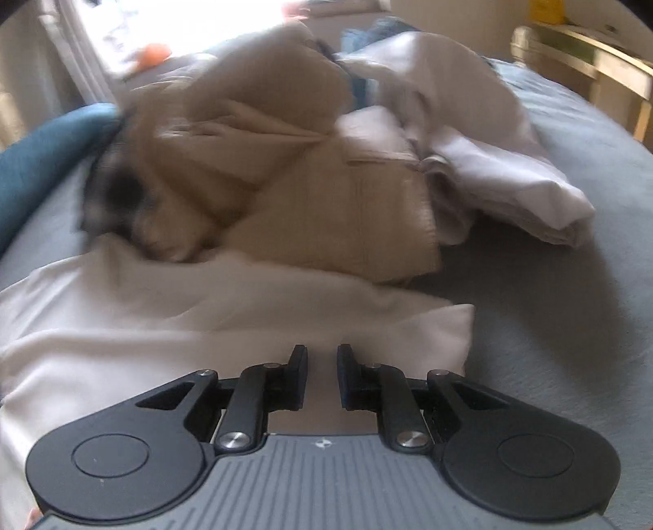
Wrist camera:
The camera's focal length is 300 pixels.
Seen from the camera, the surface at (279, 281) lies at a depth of 6.3 in.
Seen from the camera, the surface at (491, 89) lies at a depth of 9.1 in.
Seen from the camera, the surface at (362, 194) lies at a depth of 6.4 in.
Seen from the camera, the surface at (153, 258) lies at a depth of 8.6 in.
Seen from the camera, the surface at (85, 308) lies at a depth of 8.5 in.
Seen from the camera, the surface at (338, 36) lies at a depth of 42.6 in.
